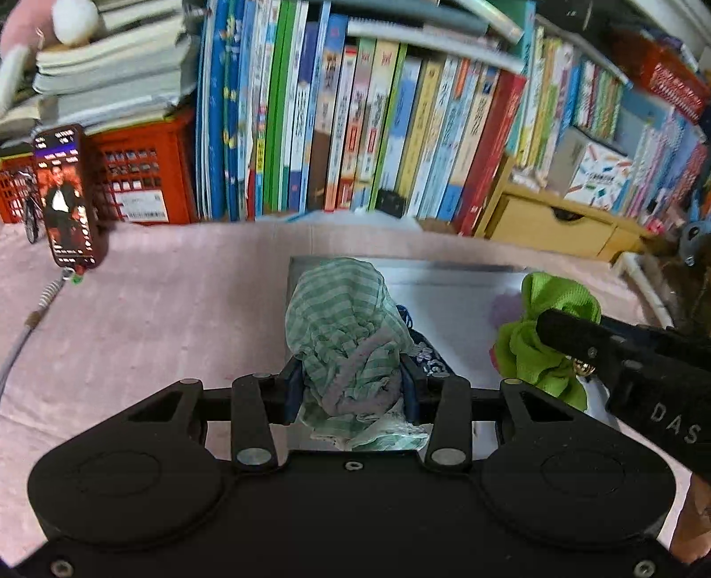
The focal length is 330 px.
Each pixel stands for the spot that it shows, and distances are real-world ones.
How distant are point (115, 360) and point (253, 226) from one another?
21.7cm

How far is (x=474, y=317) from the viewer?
12.70 inches

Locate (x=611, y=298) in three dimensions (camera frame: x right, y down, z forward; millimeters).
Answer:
(395, 28, 393)

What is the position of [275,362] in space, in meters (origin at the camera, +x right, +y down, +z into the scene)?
(-0.063, 0.067, 0.259)

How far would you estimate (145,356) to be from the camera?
23.7cm

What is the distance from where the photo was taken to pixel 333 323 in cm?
12.7

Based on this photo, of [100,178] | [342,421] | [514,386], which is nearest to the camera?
[514,386]

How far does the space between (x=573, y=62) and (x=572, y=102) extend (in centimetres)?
6.2

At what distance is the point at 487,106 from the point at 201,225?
366 millimetres

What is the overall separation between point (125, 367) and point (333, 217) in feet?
0.981

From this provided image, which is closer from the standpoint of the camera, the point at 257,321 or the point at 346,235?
the point at 257,321

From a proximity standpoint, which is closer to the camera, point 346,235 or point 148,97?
point 148,97

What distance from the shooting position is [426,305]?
0.324 m

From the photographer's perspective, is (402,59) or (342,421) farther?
(402,59)

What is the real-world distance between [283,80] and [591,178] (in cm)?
42.4

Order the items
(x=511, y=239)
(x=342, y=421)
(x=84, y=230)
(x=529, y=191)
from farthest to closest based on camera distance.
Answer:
(x=511, y=239)
(x=529, y=191)
(x=84, y=230)
(x=342, y=421)

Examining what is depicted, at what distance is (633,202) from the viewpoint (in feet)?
1.313

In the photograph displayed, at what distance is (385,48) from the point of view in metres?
0.284

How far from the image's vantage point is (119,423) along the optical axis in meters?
0.061

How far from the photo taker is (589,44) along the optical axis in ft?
0.895

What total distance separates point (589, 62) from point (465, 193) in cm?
28.8

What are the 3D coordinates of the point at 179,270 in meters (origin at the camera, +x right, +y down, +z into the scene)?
(-0.177, -0.009, 0.307)

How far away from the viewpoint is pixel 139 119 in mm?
236
